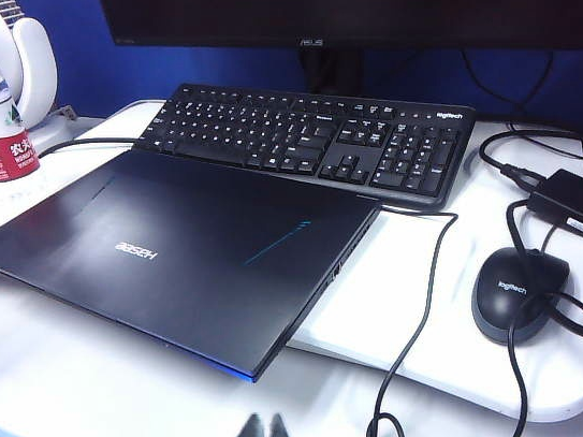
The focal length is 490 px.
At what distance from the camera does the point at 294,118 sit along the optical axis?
2.095 feet

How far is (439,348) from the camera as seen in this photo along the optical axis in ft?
1.183

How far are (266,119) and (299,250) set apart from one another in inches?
10.63

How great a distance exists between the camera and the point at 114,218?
52.0 cm

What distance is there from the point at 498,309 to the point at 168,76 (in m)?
0.715

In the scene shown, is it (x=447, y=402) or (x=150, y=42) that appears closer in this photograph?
(x=447, y=402)

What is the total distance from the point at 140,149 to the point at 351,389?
18.10 inches

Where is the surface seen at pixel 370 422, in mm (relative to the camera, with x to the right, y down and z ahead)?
(57, 147, 346)

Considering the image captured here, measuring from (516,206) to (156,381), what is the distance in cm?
36.8

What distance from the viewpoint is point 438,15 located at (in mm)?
515

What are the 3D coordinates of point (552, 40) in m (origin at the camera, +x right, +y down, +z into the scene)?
(0.260, -0.178, 0.484)

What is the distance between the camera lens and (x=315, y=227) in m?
0.465

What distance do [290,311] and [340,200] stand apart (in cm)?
16.1

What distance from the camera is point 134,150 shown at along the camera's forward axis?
2.156 feet

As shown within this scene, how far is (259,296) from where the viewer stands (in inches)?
15.56

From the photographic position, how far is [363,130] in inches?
23.26

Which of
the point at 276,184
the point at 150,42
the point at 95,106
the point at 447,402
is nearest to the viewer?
the point at 447,402

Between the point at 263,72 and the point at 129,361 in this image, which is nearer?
the point at 129,361

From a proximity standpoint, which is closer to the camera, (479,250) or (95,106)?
(479,250)

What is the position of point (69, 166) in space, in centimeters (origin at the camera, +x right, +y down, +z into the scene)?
(-30.6, -7.1, 69.2)

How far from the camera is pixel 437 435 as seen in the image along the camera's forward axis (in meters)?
0.349

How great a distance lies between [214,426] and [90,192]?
0.324 metres

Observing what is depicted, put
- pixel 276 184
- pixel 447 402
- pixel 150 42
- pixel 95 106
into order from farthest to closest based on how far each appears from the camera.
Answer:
pixel 95 106 → pixel 150 42 → pixel 276 184 → pixel 447 402
